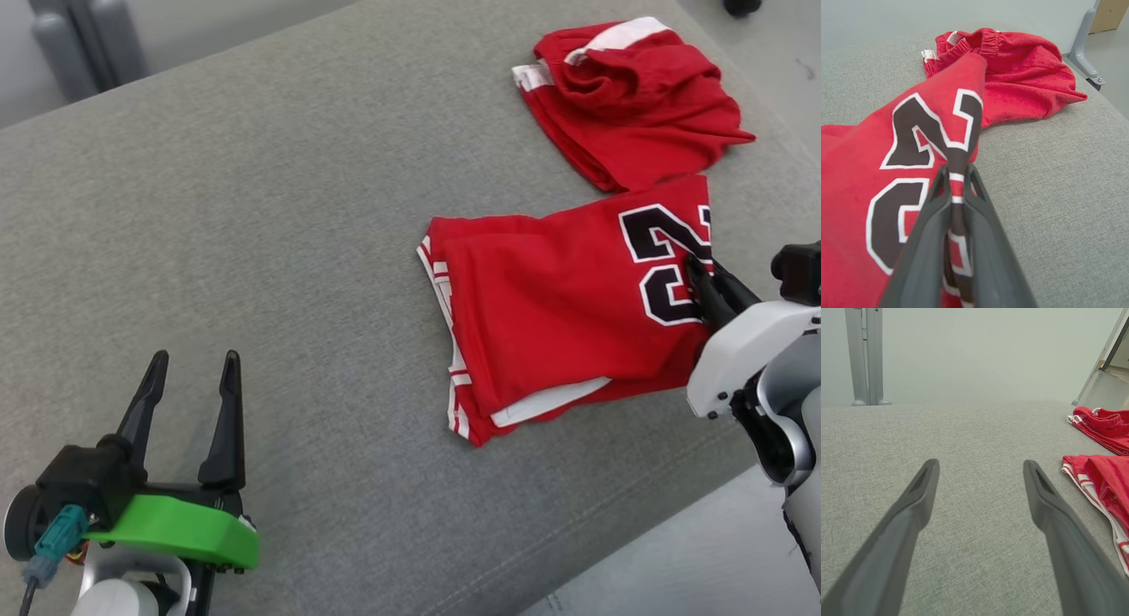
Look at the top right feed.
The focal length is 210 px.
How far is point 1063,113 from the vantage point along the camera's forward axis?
0.857 feet

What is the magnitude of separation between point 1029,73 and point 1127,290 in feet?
0.712

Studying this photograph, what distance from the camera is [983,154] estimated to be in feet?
0.714

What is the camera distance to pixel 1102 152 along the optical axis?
233mm

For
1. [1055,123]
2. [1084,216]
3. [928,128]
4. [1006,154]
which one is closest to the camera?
[928,128]

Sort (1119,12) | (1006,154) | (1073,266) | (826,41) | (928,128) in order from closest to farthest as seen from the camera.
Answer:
1. (928,128)
2. (1073,266)
3. (1006,154)
4. (826,41)
5. (1119,12)

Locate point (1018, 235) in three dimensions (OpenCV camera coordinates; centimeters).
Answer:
(3.5, 6.7, 17.8)

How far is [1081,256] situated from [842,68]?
0.366 m

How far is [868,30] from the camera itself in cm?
57.0

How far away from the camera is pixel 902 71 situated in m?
0.288

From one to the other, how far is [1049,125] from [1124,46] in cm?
141.2

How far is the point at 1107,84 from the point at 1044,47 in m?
1.015

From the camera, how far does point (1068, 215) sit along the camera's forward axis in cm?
19.1

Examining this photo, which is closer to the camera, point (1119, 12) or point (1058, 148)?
point (1058, 148)

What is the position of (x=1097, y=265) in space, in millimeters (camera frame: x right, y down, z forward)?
(93, 85, 171)

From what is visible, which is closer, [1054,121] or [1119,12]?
[1054,121]

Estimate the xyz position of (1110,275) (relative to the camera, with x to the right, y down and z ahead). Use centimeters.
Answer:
(10.1, 9.2, 16.8)

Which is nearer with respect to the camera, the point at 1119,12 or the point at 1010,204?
the point at 1010,204

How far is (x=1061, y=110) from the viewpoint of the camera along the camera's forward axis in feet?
0.865

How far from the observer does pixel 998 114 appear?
22.8 cm

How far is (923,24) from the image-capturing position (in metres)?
0.620

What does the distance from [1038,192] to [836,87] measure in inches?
10.94

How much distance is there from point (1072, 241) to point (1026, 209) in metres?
0.043
